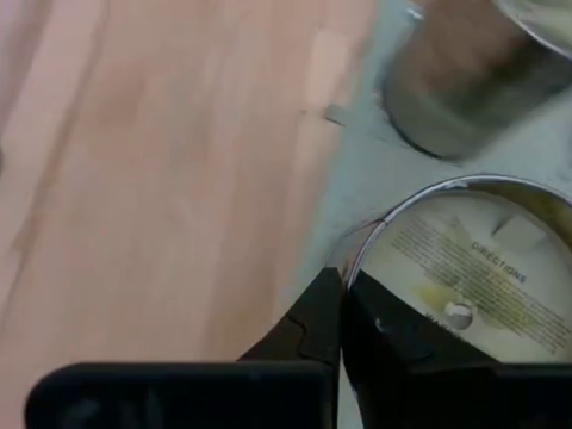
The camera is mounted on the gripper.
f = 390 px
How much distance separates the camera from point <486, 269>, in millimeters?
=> Looks like 125 mm.
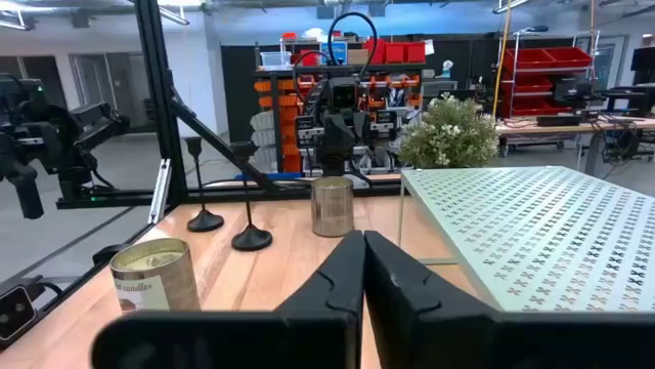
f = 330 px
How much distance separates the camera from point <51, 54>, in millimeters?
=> Looks like 4437 mm.
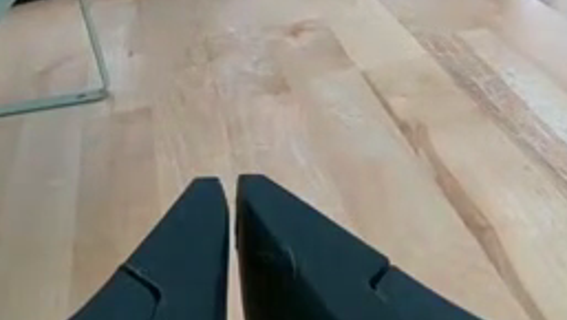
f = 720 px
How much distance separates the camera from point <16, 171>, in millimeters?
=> Looks like 441 mm.
